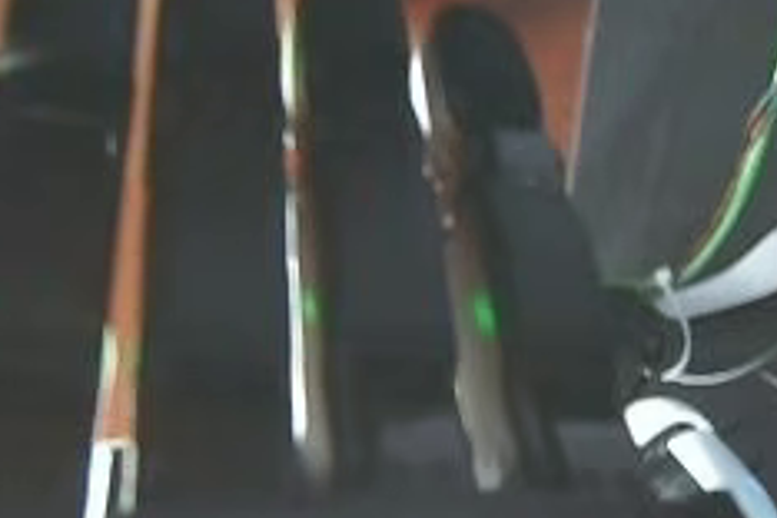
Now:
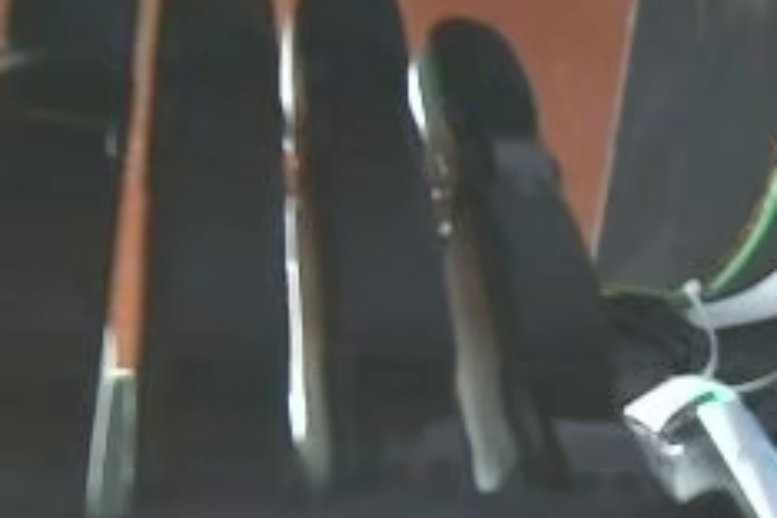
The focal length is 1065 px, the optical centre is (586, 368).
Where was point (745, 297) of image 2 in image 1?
[717, 282]
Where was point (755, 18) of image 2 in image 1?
out of view
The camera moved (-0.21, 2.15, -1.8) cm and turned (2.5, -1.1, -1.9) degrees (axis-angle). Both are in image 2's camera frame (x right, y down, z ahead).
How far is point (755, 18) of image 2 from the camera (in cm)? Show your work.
Match in image 1: out of view, so can't triangulate
Estimated depth ≈ 87.4 cm
